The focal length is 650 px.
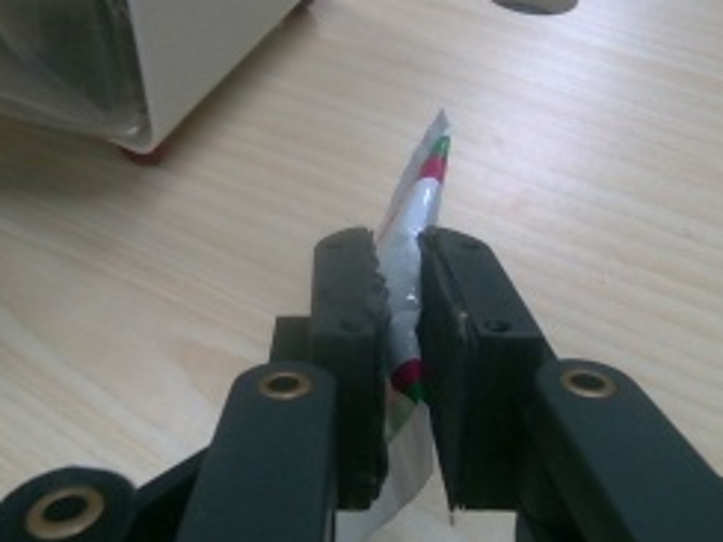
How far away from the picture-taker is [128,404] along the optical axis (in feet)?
0.518

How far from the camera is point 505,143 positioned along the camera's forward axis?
23.8 centimetres

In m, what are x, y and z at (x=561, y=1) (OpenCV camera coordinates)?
(0.100, -0.135, 0.319)

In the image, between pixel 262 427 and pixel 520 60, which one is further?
pixel 520 60

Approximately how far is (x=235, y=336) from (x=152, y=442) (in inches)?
1.38

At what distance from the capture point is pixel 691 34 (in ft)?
1.002

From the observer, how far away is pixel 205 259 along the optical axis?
7.48 inches

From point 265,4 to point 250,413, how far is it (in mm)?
201

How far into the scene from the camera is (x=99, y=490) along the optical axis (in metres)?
0.058

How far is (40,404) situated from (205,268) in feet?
0.187

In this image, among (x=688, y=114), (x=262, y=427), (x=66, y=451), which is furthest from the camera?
(x=688, y=114)

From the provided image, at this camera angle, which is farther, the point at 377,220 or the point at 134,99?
the point at 377,220

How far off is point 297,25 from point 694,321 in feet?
0.648

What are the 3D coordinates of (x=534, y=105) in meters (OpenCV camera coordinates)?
(0.069, -0.066, 0.256)

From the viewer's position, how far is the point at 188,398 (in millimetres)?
161

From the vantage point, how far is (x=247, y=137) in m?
0.227

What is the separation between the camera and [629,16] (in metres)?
0.313

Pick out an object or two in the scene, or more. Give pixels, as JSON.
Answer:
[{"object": "silver sachet", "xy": [419, 223]}]
